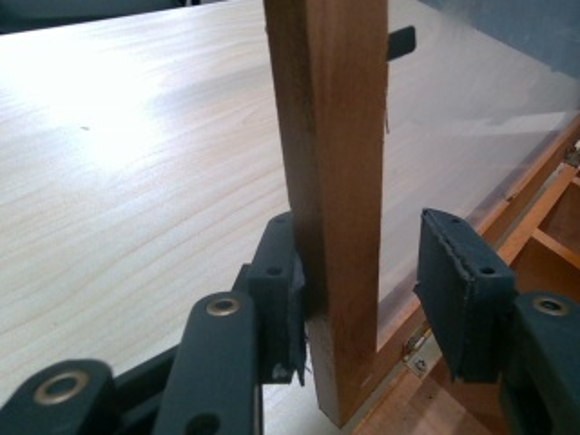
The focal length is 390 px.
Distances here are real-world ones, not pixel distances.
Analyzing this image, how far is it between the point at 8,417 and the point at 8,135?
249mm

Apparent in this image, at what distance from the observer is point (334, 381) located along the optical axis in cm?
9.3

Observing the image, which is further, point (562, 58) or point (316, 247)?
point (562, 58)

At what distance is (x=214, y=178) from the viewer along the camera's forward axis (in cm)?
24.7

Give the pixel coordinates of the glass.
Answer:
(477, 100)

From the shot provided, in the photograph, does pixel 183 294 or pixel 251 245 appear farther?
pixel 251 245

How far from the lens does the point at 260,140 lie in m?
0.28

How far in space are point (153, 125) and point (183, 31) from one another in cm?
14.3

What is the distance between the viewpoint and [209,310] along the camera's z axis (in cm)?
6.8

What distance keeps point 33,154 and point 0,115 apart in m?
0.04

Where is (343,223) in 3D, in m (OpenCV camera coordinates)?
(0.010, 0.001, 0.069)

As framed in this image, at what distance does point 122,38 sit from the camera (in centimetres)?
34.1

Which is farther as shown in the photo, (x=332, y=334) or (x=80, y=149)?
(x=80, y=149)

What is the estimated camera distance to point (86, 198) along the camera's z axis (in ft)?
0.73

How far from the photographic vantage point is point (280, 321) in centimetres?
7.3

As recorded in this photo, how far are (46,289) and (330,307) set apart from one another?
0.16m

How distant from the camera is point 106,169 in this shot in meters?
0.24

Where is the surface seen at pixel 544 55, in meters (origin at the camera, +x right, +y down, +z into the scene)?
(0.108, -0.069, 0.156)
